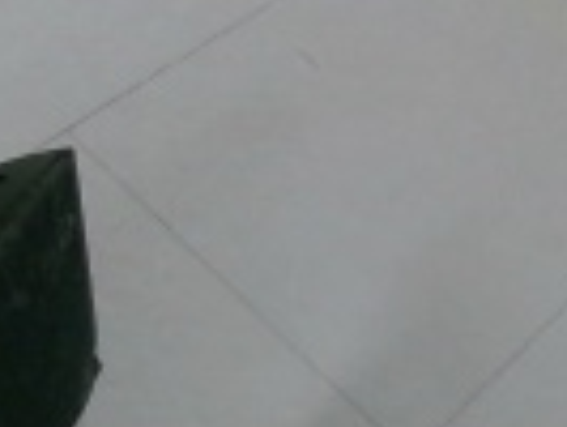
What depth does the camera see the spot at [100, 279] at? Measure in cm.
approximately 17 cm
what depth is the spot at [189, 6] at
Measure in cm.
approximately 21 cm
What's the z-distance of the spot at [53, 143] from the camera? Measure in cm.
approximately 18 cm
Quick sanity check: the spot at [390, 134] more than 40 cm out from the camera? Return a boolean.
false
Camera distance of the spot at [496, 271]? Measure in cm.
approximately 17 cm
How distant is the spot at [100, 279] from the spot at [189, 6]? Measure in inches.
approximately 3 in
